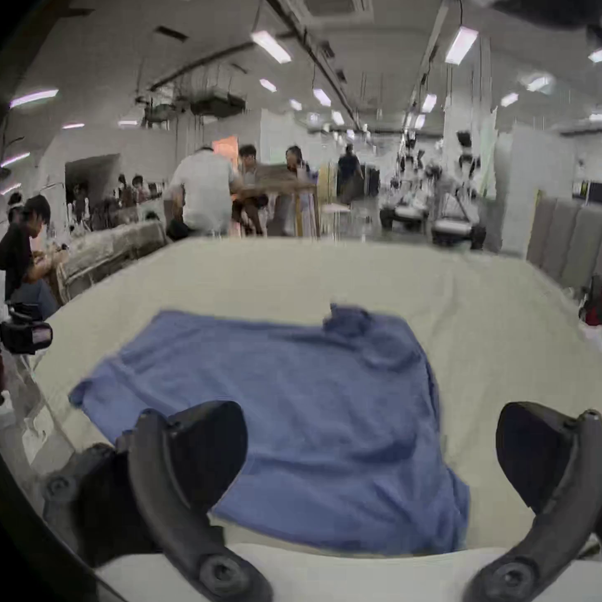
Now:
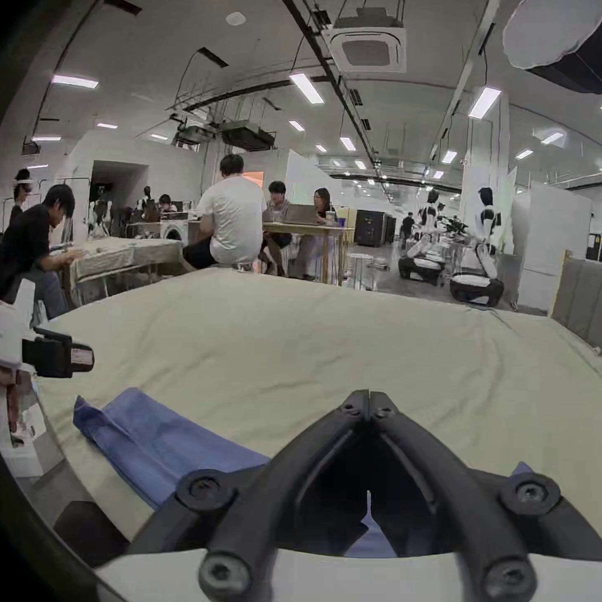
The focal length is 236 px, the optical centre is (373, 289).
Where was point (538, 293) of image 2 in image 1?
[520, 238]
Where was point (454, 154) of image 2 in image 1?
[435, 100]
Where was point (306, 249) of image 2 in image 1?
[284, 208]
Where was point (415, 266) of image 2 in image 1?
[396, 214]
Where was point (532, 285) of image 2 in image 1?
[515, 230]
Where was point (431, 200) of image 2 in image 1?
[409, 146]
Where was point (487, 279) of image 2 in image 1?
[468, 224]
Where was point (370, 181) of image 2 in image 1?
[350, 133]
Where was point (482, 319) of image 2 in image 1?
[448, 259]
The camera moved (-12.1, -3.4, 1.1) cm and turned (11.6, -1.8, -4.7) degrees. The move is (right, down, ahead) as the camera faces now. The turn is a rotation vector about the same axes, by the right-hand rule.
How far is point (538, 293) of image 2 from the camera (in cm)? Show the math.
Match in image 1: (520, 238)
Lens distortion: too large to triangulate
Depth ~ 266.8 cm
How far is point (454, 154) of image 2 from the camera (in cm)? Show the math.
Match in image 1: (435, 100)
Lens distortion: too large to triangulate
Depth ~ 601.3 cm
